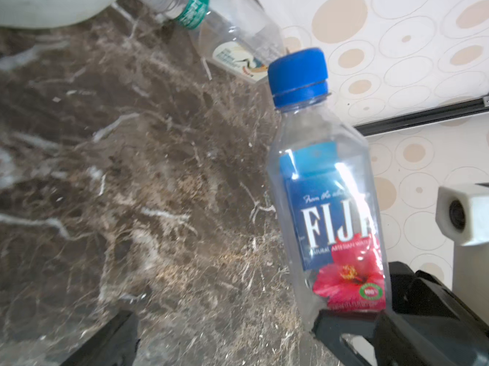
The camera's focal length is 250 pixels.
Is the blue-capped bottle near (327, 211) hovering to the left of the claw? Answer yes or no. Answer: no
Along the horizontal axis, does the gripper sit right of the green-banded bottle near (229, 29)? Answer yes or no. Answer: yes
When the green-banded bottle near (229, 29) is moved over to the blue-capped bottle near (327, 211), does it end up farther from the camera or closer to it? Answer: closer
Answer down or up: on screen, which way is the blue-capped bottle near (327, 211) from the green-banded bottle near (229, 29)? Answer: down
